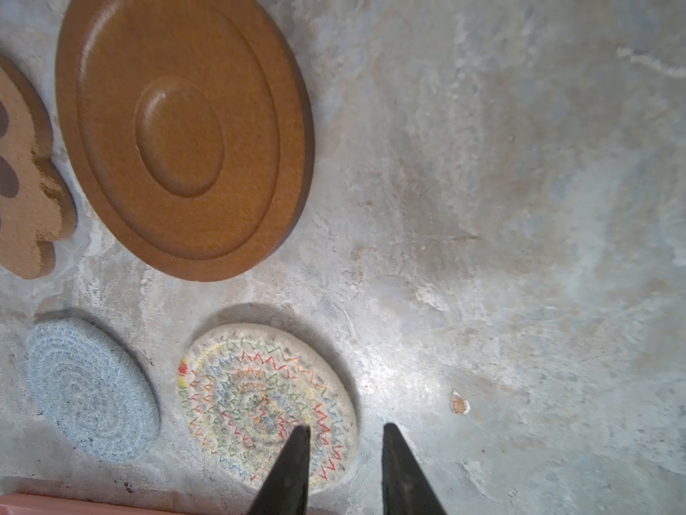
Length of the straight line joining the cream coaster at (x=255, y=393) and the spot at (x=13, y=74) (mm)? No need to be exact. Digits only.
176
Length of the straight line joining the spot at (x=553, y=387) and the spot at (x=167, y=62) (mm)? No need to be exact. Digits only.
193
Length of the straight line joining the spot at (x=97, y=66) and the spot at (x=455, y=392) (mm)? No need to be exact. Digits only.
194
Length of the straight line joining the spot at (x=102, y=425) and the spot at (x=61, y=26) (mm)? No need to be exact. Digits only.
213
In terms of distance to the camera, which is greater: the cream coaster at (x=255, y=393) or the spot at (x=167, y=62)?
cream coaster at (x=255, y=393)
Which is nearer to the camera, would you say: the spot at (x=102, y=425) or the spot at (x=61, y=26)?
spot at (x=61, y=26)
